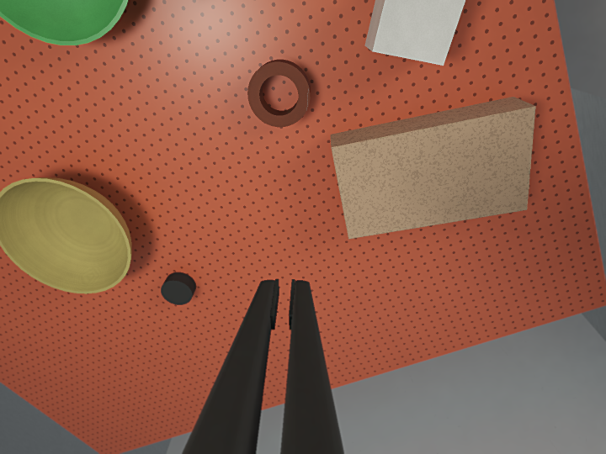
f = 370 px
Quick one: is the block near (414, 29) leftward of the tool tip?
no
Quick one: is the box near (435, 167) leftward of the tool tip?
no
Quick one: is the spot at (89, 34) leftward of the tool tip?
yes
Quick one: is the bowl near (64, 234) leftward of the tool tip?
yes
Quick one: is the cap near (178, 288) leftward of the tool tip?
yes
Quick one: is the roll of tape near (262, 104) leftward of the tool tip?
yes
